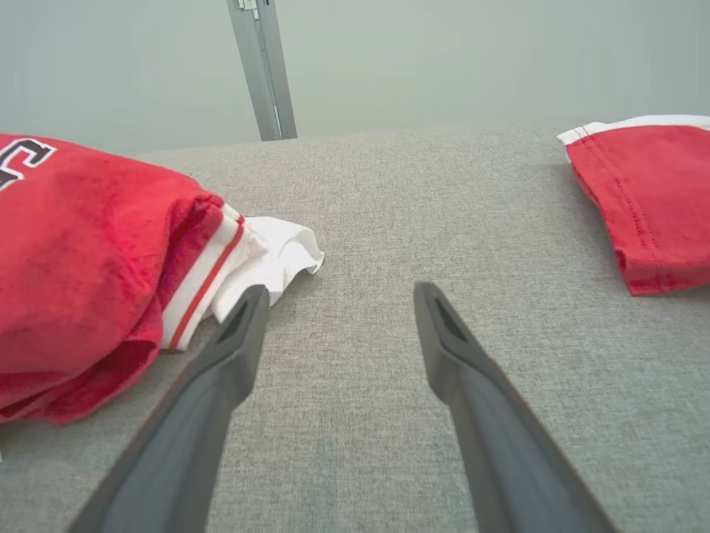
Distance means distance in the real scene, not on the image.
A straight line from the spot at column 305, row 406 to the spot at column 270, row 430 would be 0.018 meters long.
As the crow flies, the spot at column 631, row 470 to the spot at column 359, row 156 is 0.272 meters.
The depth offset of the spot at column 217, row 46 relative to the spot at column 305, row 406 is 0.409 meters.
Between the spot at column 359, row 156 and the spot at column 13, row 257, the one closer to the camera is the spot at column 13, row 257.
Seen from the camera, the spot at column 475, row 74 lies at a depth of 0.609 meters.
The camera sees the spot at column 631, row 470 at a depth of 0.137 meters.
